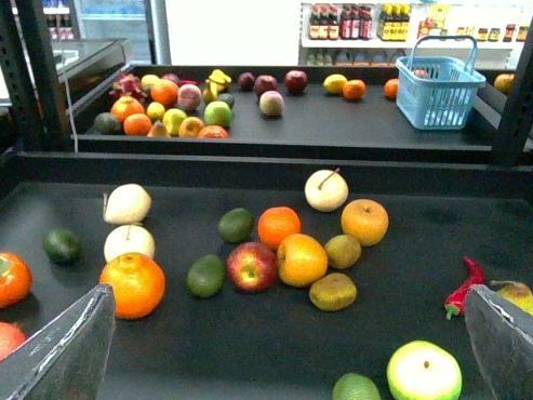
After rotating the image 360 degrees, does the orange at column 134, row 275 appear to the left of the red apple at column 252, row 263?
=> yes
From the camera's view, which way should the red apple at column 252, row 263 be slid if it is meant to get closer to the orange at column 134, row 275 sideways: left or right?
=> left
